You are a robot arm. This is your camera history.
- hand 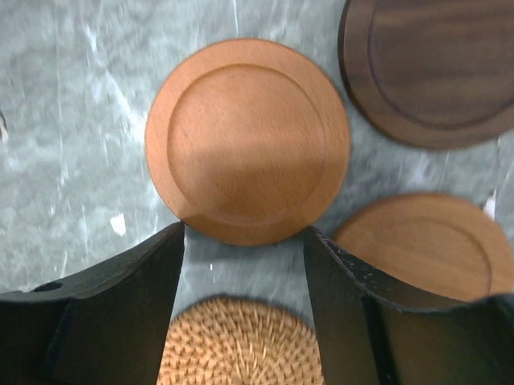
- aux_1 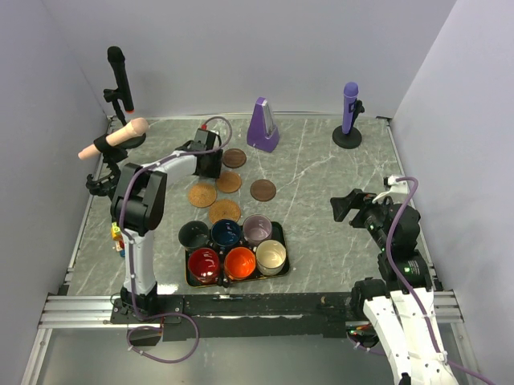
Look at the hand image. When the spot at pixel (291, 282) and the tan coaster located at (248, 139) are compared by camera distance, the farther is the spot at pixel (291, 282).
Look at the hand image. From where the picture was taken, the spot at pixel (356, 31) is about 12.4 cm away.
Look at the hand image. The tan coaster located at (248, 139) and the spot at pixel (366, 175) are 5.6 cm apart.
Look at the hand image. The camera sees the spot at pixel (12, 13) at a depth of 13.7 cm.
